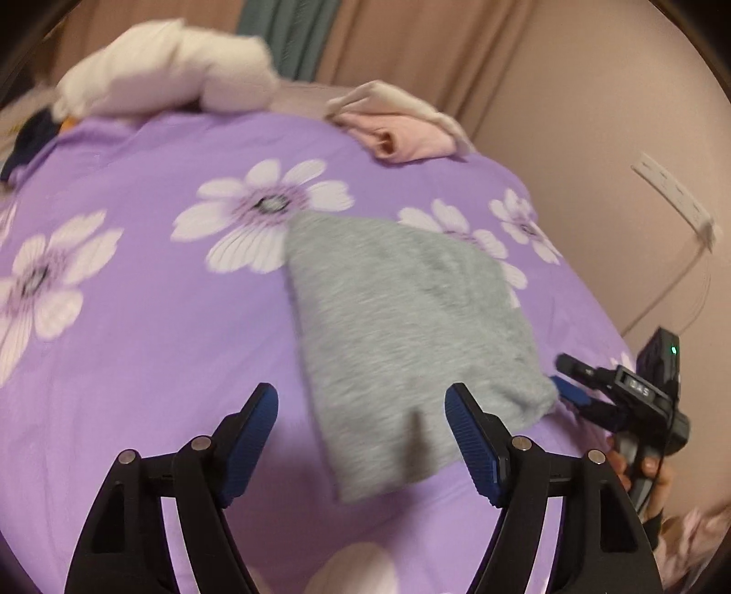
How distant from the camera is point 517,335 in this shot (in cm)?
24.8

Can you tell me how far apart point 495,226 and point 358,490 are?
0.541 metres

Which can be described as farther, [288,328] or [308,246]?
[308,246]

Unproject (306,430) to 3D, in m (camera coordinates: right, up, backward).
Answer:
(-0.037, -0.074, -0.166)

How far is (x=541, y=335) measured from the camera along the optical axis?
0.326 metres

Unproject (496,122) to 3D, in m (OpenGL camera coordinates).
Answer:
(0.671, 0.975, -1.076)

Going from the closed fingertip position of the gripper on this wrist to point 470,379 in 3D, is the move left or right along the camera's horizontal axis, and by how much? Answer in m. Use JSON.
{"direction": "right", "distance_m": 0.074}

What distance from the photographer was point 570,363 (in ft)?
0.688

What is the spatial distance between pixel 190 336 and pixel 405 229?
219 mm

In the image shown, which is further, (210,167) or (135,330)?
(210,167)

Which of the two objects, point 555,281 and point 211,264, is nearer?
point 211,264

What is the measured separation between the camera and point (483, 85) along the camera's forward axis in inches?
38.47

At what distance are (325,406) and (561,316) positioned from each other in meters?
0.408

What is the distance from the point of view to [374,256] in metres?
0.239

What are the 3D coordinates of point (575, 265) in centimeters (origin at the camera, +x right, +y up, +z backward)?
(80.2, 18.4, -84.3)

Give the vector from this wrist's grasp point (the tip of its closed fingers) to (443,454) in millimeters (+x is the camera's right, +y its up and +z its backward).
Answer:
(46, -48, -16)

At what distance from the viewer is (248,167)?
371mm

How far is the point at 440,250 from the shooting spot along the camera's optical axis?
0.263 m

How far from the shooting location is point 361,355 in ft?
0.577

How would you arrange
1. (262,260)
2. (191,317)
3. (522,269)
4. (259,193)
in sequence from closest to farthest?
1. (191,317)
2. (262,260)
3. (259,193)
4. (522,269)

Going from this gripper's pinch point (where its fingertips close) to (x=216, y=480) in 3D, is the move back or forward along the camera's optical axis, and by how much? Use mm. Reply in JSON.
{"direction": "back", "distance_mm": 70}

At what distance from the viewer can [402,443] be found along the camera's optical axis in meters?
0.146

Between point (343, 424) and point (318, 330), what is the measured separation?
67mm

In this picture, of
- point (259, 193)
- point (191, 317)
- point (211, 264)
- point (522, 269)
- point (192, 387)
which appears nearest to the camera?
point (192, 387)

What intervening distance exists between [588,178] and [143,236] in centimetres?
127.0

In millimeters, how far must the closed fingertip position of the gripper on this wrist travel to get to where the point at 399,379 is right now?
44

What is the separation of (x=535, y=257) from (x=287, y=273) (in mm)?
486
